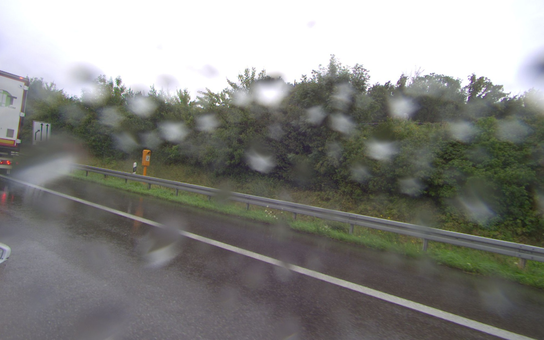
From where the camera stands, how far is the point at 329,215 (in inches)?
348

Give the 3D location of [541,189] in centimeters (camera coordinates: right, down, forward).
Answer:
(906, 40, 943)

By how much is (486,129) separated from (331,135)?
592 centimetres

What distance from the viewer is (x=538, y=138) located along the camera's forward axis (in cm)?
987

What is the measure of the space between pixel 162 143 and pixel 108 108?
837 cm

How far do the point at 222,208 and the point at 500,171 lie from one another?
964 centimetres

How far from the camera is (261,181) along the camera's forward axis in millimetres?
15088

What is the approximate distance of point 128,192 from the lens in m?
13.5

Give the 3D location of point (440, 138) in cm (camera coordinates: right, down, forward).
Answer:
(659, -150, 1101)

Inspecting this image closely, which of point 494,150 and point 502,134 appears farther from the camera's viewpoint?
point 502,134

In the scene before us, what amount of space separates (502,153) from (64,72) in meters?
17.2

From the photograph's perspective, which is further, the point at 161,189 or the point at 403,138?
the point at 161,189

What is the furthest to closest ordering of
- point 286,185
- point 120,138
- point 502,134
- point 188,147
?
point 120,138 → point 188,147 → point 286,185 → point 502,134

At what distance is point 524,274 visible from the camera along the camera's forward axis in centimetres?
619

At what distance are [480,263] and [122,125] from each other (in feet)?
69.4

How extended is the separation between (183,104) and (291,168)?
33.5ft

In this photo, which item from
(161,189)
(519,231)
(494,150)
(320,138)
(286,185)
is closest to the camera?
(519,231)

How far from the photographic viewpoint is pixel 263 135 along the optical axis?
14889 millimetres

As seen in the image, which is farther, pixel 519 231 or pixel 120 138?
pixel 120 138

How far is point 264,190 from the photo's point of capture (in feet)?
46.5

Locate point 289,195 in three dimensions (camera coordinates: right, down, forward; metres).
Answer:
(0.83, 0.86, 13.71)

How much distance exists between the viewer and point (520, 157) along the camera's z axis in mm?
9672

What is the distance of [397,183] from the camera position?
448 inches
